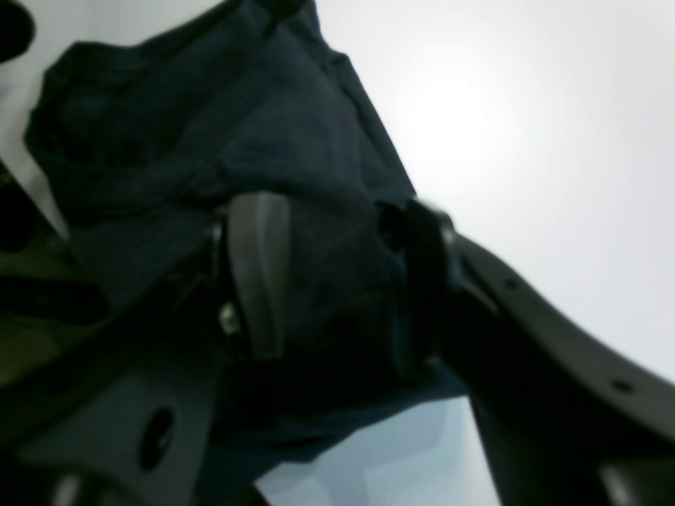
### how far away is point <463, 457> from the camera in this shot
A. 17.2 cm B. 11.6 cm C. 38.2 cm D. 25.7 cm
A. 17.2 cm

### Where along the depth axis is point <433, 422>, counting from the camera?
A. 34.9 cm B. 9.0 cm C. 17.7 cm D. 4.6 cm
C. 17.7 cm

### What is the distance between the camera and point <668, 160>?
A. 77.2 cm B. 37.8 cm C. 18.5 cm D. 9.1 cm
C. 18.5 cm

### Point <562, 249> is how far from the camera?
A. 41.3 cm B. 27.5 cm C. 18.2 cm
C. 18.2 cm

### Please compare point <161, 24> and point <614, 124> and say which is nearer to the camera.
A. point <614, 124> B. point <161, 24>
A. point <614, 124>

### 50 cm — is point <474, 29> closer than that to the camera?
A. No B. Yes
B. Yes

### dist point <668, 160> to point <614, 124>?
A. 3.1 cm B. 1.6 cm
A. 3.1 cm

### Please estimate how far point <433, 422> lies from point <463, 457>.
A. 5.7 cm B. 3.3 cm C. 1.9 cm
C. 1.9 cm

